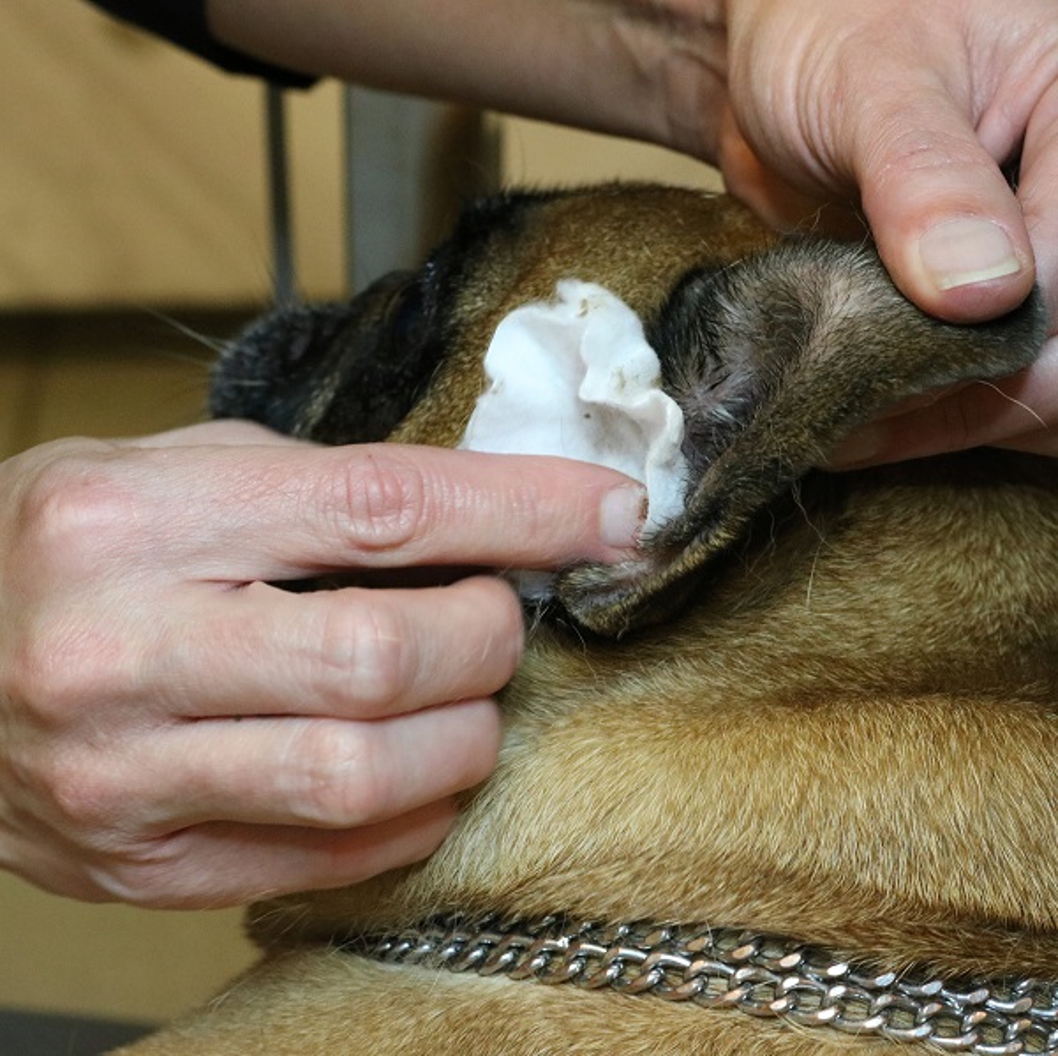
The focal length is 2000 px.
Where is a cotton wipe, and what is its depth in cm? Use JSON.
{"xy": [582, 394], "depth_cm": 29.4}
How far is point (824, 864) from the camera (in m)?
0.295
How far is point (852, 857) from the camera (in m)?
0.294
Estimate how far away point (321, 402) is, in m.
0.389
